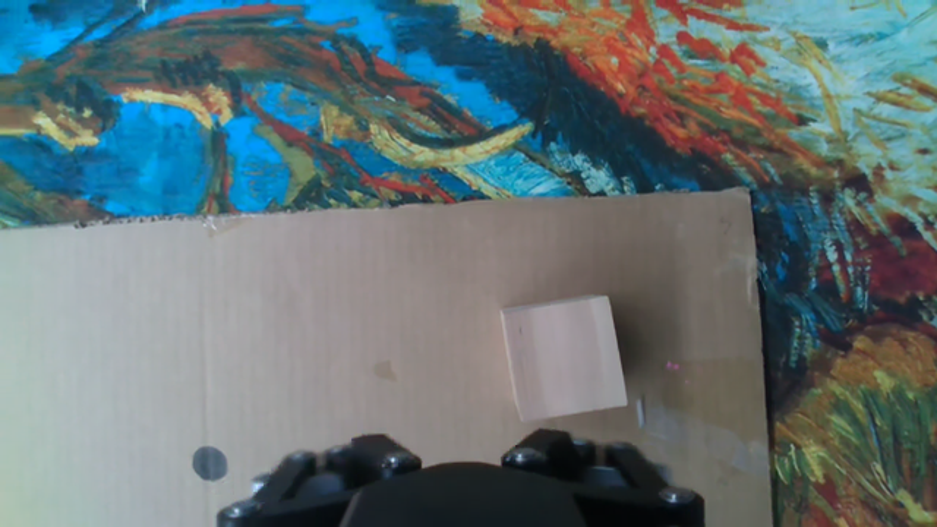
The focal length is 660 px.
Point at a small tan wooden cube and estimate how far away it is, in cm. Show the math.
Position in the image: (567, 378)
Edges: (555, 302), (573, 413)
Size in the image = sqrt((573 - 555)^2 + (413 - 302)^2) = 112 px
Real size ≈ 6.1 cm
Distance from the camera = focal length * real size / size in the image = 660 * 6.1 / 112 = 35.9 cm
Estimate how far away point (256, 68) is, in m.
0.430
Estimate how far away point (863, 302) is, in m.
0.426
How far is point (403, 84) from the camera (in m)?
0.429
